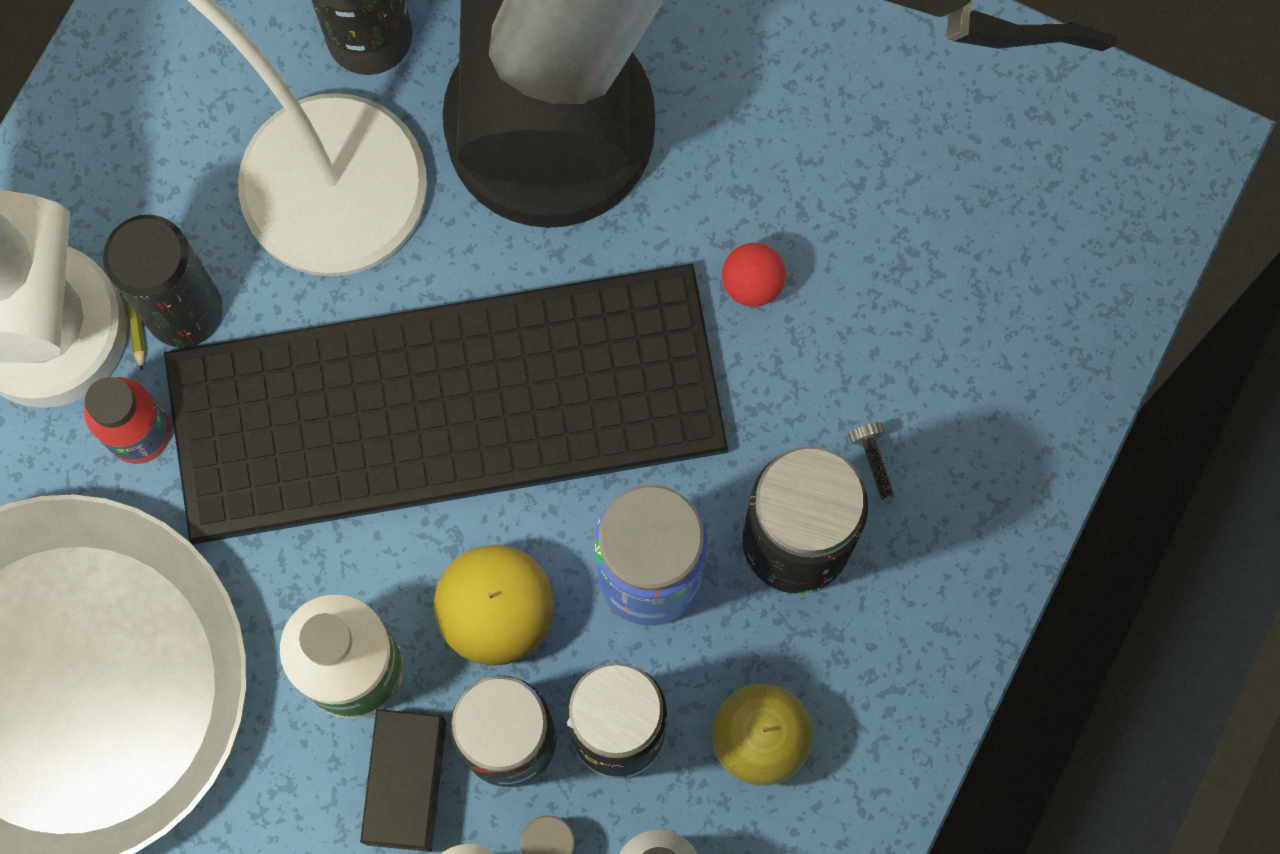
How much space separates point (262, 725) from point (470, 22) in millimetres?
471

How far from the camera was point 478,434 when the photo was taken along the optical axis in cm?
159.8

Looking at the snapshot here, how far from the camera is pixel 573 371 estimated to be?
1.60 metres

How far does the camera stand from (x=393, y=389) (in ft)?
5.26

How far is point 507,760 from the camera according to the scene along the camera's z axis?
1.46m

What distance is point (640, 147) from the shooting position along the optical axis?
1.62 metres

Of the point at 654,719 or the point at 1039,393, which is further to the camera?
the point at 1039,393

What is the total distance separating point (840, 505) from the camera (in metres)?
1.46

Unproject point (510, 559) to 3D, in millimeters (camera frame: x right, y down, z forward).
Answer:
(-82, 84, 1532)

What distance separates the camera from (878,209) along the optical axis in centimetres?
164.7

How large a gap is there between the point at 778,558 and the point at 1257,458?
0.973ft

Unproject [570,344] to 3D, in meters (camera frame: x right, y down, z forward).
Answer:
(-0.046, -0.055, 1.609)

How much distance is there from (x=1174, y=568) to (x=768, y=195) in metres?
0.37

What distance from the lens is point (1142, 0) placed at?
2.56 m

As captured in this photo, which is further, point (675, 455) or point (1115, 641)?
point (1115, 641)

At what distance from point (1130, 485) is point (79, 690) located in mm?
990
